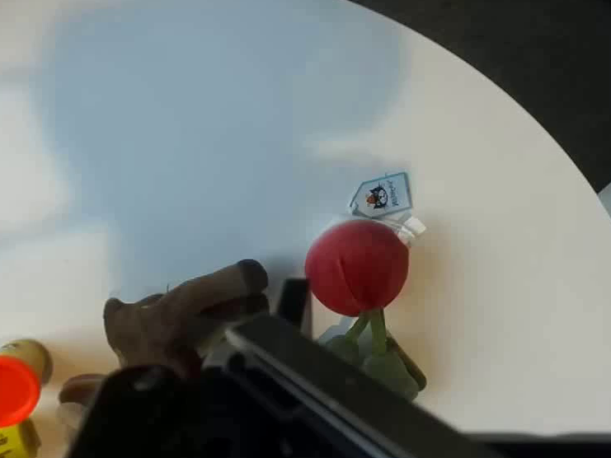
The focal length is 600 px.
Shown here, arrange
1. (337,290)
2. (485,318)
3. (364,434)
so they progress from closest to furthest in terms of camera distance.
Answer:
(364,434), (337,290), (485,318)

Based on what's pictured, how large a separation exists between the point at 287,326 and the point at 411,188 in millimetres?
385

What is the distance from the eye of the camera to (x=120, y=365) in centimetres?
50.3

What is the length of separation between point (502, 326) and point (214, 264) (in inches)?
10.22

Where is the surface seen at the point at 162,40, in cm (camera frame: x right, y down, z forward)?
(-10.4, -13.9, 45.4)

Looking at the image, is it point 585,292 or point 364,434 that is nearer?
point 364,434

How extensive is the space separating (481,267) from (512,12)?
0.83 m

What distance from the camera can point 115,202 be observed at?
1.565ft

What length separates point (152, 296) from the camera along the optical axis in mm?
492

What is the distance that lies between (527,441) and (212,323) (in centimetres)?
39.2

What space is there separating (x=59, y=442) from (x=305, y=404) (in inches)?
19.36

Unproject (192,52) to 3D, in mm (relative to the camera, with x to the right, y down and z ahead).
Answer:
(-83, -132, 458)

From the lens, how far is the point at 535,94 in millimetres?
1209

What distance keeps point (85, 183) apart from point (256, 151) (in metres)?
0.13

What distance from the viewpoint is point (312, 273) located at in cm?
45.3

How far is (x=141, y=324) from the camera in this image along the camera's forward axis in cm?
46.6

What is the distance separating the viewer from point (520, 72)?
1193mm

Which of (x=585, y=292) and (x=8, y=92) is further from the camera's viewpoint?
(x=585, y=292)

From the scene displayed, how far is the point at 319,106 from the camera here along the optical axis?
478 millimetres

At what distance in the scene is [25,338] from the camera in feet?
1.62

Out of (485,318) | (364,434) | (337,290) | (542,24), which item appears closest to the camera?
(364,434)

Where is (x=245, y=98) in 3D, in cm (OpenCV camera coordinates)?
(-4.6, -10.1, 47.0)

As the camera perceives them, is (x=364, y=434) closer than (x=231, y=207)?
Yes
